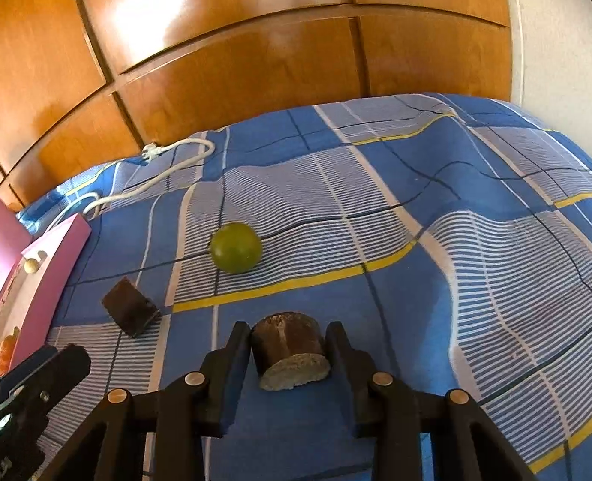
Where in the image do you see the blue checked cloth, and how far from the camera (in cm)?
(508, 259), 12.7 cm

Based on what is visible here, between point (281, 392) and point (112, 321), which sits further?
point (112, 321)

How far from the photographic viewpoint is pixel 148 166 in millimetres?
329

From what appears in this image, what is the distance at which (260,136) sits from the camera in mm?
311

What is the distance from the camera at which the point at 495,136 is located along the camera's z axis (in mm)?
239

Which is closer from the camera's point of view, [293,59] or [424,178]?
[424,178]

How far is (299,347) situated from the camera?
0.318 feet

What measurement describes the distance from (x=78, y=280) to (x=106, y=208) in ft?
0.365

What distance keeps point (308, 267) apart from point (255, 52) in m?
0.342

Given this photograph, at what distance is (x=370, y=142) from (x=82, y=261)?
339mm

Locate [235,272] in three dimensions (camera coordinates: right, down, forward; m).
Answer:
(-0.038, 0.020, 0.163)

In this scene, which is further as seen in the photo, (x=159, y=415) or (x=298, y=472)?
(x=298, y=472)

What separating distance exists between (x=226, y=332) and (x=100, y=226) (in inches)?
9.41

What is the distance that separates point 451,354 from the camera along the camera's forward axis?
0.312 ft

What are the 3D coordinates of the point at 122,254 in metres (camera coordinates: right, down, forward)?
(-0.163, 0.011, 0.211)

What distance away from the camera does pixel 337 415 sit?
0.094 metres

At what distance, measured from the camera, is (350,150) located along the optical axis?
0.825ft

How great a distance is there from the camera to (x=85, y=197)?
351 mm
